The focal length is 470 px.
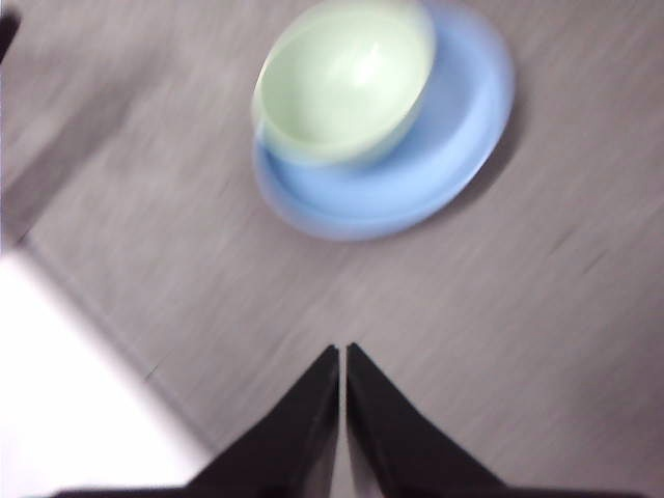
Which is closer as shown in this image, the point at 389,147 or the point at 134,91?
the point at 389,147

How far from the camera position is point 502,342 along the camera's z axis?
0.31 m

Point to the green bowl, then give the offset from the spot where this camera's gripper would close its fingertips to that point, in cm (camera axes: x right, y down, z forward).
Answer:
[344, 81], offset (0.3, -17.7, 29.2)

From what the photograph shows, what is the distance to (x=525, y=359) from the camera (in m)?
0.30

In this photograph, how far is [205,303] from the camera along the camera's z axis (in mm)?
380

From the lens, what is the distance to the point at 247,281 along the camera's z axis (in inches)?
14.84

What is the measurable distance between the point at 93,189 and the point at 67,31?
0.26 meters

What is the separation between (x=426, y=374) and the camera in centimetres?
31.2

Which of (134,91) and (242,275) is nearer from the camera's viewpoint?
(242,275)

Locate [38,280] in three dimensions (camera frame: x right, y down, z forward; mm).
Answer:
(-281, 31, 438)

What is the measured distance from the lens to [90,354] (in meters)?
0.39

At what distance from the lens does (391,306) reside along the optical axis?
33.7 centimetres

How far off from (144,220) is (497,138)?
312 millimetres

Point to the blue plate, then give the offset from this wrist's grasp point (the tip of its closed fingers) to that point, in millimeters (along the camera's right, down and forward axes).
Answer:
[457, 135], offset (91, -119, 248)

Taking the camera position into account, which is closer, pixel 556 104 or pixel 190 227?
pixel 556 104

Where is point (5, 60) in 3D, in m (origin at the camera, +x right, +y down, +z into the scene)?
(-0.429, -0.240, 0.597)

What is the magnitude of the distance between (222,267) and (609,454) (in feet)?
0.98

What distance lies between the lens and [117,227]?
436 mm

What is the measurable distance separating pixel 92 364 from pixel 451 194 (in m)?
0.32
